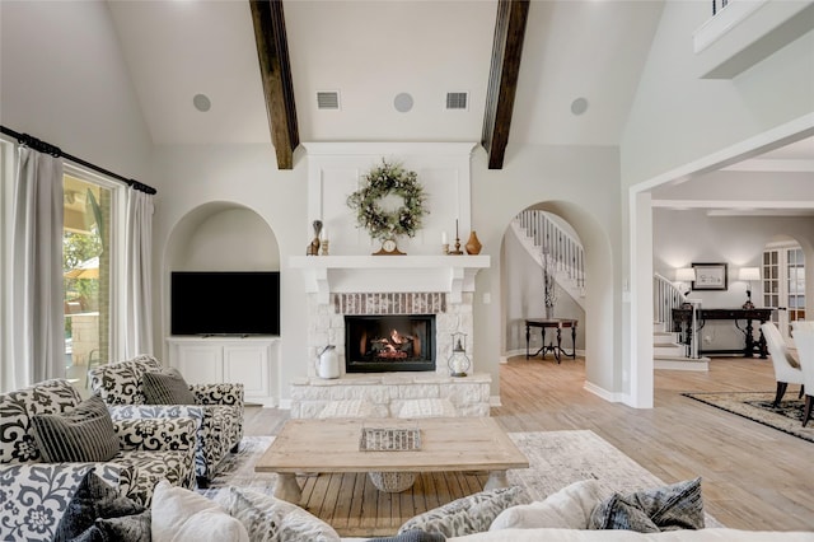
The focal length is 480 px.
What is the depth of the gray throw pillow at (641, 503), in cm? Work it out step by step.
Endpoints: (590, 517), (703, 507)
Actual size ≈ 32.0 cm
Size in pixels = √((703 - 590)² + (517 - 507)²) = 113 px
Distance = focal length · actual size / size in pixels = 480 · 32.0 / 113 = 135.9 cm
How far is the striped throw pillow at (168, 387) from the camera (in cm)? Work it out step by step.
Endpoints: (142, 387), (189, 387)
Actual size ≈ 33.0 cm
Size in pixels = 189 - 142 = 47 px
Distance = focal length · actual size / size in pixels = 480 · 33.0 / 47 = 337.0 cm
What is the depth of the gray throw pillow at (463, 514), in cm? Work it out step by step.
Endpoints: (397, 534), (528, 494)
Actual size ≈ 38.6 cm
Size in pixels = √((528 - 397)² + (534 - 494)²) = 137 px
Distance = focal length · actual size / size in pixels = 480 · 38.6 / 137 = 135.2 cm
